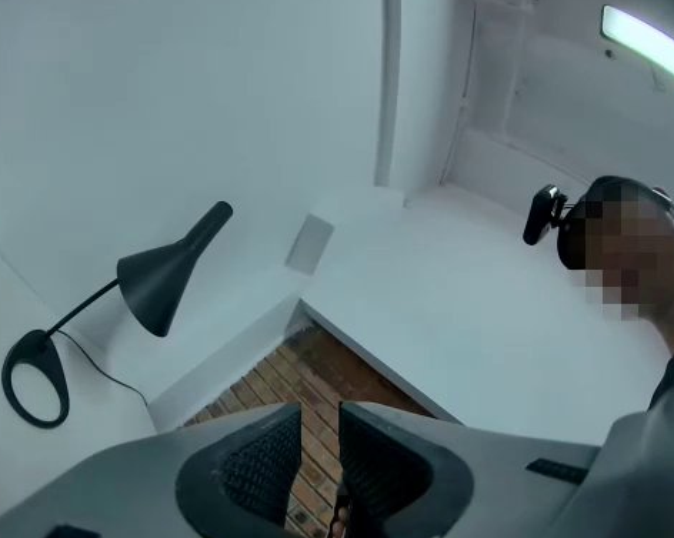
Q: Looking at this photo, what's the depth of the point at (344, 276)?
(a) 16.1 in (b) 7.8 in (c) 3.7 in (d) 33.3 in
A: d
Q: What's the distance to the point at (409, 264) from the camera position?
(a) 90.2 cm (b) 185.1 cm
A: a
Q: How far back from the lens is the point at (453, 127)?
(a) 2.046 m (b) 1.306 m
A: b
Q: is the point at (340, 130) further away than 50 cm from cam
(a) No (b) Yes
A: b
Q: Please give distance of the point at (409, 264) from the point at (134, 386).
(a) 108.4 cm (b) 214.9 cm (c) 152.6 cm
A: a
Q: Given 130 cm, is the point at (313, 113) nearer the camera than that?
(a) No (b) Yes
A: b
